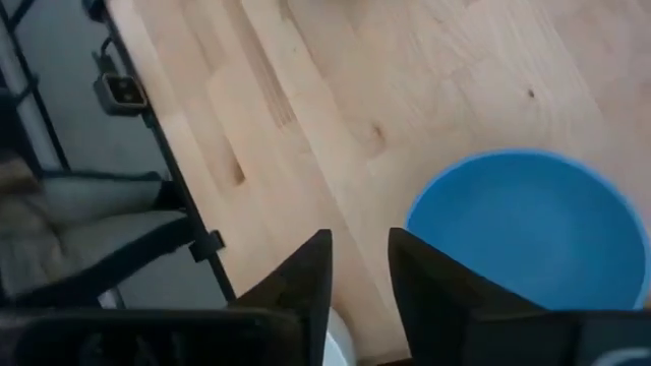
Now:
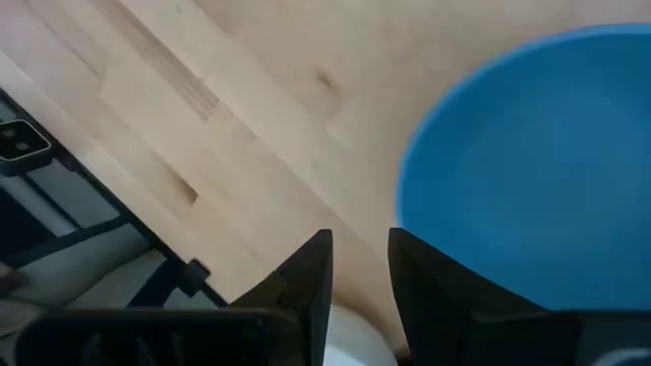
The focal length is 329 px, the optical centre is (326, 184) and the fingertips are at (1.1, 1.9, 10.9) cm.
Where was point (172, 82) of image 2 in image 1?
[265, 92]
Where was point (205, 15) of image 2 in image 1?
[311, 60]
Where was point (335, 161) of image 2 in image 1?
[363, 189]
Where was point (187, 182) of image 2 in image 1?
[241, 167]
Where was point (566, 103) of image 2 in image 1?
[531, 195]
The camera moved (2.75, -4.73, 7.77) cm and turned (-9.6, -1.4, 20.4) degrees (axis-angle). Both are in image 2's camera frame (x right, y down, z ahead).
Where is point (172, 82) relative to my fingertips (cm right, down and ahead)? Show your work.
In image 1: (265, 92)
Lens distortion: small
Corrected for the turn = (265, 92) rotated by (9.6, 1.4, -20.4) degrees = (230, 59)
Disparity in x = 230 - 172 = 58 px
Pixels from centre = 230 - 326 = -96 px
Depth = (focal length * move right - pixels from centre * move ahead) / disparity = (329 * 2.75 - (-96) * 7.77) / 58 = (904.75 - (-745.92)) / 58 = 1650.67 / 58 = 28.5 cm
Right of the camera = (x - centre x) * depth / focal length = (172 - 326) * 28.5 / 329 = -13.3 cm
Down from the camera = (y - centre y) * depth / focal length = (82 - 184) * 28.5 / 329 = -8.8 cm
Offset = (right, down, depth) - fingertips = (-13.3, -8.8, 28.5) - (1.1, 1.9, 10.9) = (-14.4, -10.7, 17.6) cm
Is that point where the fingertips would close? no
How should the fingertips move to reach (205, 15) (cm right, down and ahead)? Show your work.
In image 1: (311, 60)
Lens distortion: small
Corrected for the turn = (311, 60) rotated by (9.6, 1.4, -20.4) degrees = (262, 7)
Disparity in x = 262 - 205 = 57 px
Pixels from centre = 262 - 326 = -64 px
Depth = (focal length * move right - pixels from centre * move ahead) / disparity = (329 * 2.75 - (-64) * 7.77) / 57 = (904.75 - (-497.28)) / 57 = 1402.03 / 57 = 24.6 cm
Right of the camera ~ -9.1 cm
Down from the camera ~ -12.8 cm
Offset = (right, down, depth) - fingertips = (-9.1, -12.8, 24.6) - (1.1, 1.9, 10.9) = (-10.2, -14.7, 13.7) cm
Is that point where the fingertips would close? no
